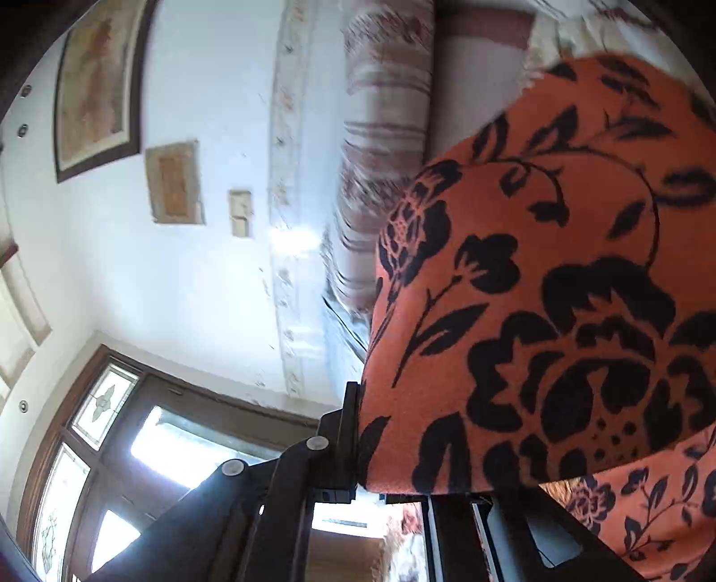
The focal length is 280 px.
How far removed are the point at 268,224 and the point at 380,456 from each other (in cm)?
89.1

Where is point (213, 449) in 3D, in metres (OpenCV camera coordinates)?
(-0.790, 0.710, 1.172)

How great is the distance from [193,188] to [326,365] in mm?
898

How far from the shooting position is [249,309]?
1083 millimetres

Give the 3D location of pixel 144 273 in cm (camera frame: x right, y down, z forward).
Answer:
(-108.1, -20.6, 103.3)

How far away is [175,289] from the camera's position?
107.3 centimetres

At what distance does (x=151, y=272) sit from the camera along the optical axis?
102.5 centimetres

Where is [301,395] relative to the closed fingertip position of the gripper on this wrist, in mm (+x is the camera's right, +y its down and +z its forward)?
(-342, 409, 1319)

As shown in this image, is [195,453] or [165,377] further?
[165,377]

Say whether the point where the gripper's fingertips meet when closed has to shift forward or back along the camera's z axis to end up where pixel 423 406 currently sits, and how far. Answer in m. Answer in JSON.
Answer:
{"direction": "back", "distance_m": 0.065}

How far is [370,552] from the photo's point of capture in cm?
88.4

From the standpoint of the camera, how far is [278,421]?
1.358 meters

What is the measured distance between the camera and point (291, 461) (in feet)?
0.215

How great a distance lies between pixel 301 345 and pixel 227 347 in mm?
434

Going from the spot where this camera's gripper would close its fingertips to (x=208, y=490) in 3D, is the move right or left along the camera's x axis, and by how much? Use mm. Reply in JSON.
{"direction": "left", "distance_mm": 41}

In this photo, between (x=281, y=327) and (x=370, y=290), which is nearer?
(x=370, y=290)

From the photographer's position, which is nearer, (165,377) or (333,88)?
(333,88)

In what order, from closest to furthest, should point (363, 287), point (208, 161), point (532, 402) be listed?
1. point (532, 402)
2. point (363, 287)
3. point (208, 161)

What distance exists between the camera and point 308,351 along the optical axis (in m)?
1.194

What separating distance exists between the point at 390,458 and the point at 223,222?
0.991 meters

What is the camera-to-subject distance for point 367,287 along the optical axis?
20.52 inches

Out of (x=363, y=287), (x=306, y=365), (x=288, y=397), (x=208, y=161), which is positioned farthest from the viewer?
(x=288, y=397)

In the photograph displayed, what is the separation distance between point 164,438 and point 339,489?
167.6cm

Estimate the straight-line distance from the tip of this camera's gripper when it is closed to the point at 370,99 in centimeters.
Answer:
37.6

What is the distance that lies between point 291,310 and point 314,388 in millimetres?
520

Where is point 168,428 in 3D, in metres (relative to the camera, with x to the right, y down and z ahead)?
(-1.113, 0.645, 1.183)

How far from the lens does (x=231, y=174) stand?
0.725 metres
